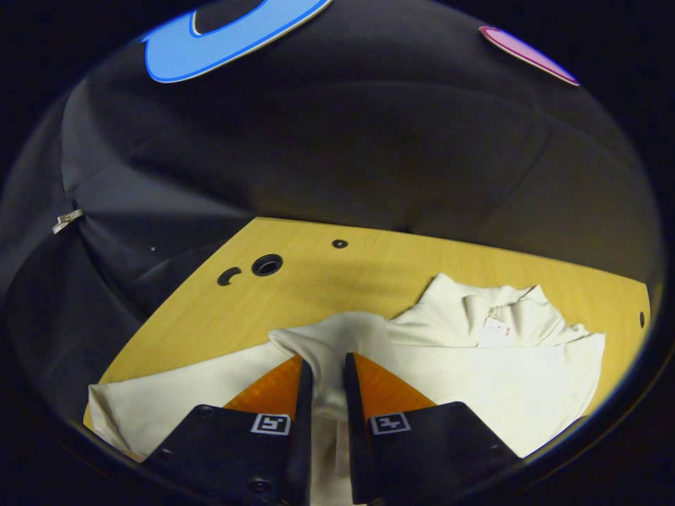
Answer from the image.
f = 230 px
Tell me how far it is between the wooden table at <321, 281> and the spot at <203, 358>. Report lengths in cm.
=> 19.3
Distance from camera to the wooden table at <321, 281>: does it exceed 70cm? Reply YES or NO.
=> NO.
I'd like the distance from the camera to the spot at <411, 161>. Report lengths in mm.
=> 235
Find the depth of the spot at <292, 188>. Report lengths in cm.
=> 34.3
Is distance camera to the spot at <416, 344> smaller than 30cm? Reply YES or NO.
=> YES.
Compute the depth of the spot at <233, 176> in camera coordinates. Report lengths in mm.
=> 331
